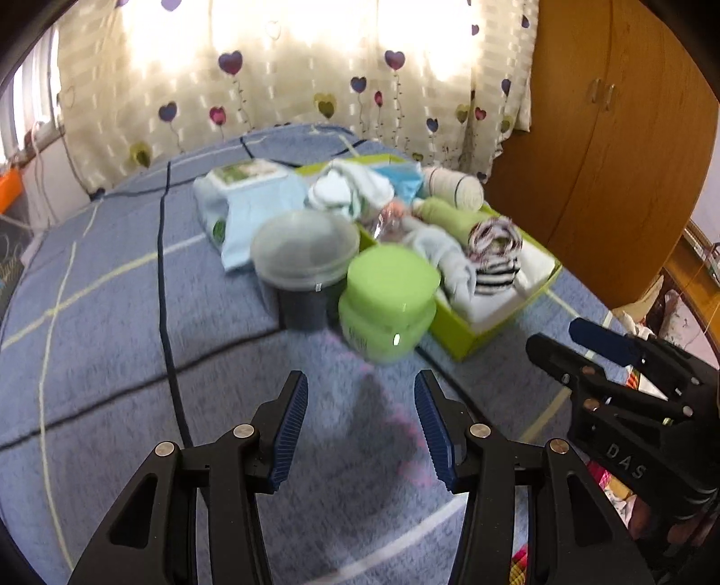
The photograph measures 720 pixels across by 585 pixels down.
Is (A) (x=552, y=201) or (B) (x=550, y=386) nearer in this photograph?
(B) (x=550, y=386)

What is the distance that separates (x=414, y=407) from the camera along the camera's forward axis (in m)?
0.16

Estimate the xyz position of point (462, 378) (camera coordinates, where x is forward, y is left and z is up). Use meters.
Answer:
(0.172, -0.069, -0.048)

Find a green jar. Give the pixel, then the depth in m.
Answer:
(389, 304), 0.135 m

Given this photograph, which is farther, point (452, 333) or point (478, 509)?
point (452, 333)

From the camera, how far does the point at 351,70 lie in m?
0.48

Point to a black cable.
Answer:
(161,288)

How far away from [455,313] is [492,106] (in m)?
0.88

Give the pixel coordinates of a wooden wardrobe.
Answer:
(599, 135)

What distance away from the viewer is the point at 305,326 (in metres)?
0.19

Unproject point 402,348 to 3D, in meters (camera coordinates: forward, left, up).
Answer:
(0.162, -0.026, -0.025)

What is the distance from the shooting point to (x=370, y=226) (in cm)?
25.1

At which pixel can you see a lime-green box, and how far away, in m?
[466,340], 0.164 m

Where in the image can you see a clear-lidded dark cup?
(304, 263)

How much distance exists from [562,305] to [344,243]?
8.69 inches

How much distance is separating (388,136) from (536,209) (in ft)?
1.88

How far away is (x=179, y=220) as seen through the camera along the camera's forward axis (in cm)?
27.7

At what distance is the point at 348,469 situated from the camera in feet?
0.43

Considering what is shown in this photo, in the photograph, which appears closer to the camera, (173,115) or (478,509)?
(478,509)

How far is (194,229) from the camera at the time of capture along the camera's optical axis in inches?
10.44

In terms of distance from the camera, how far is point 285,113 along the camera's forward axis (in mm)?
515
